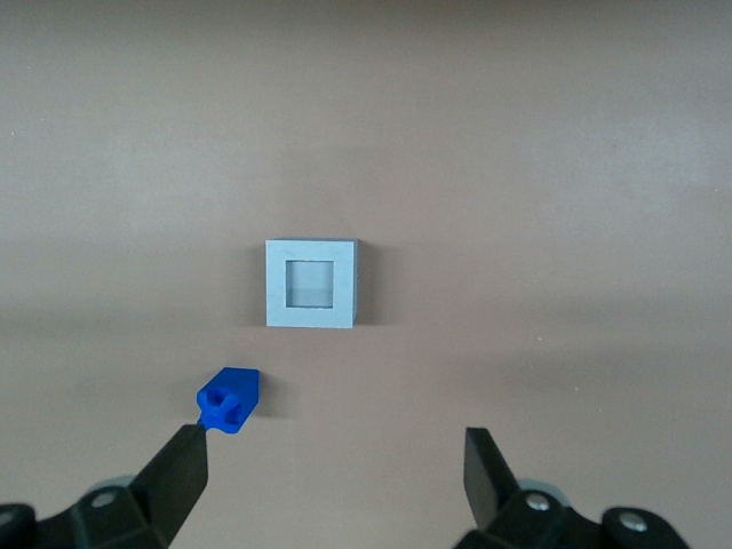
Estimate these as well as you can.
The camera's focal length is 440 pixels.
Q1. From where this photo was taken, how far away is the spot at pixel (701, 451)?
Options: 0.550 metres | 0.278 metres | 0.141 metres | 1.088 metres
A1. 0.550 metres

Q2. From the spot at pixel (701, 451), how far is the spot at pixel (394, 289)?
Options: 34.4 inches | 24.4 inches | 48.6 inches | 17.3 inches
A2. 17.3 inches

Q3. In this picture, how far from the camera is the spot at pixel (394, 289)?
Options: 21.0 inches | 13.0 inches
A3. 21.0 inches

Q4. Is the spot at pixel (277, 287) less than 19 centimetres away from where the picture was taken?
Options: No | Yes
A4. No

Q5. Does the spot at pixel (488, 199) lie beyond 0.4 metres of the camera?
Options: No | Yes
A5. Yes

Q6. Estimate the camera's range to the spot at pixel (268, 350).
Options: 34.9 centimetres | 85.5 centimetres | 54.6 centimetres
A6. 54.6 centimetres

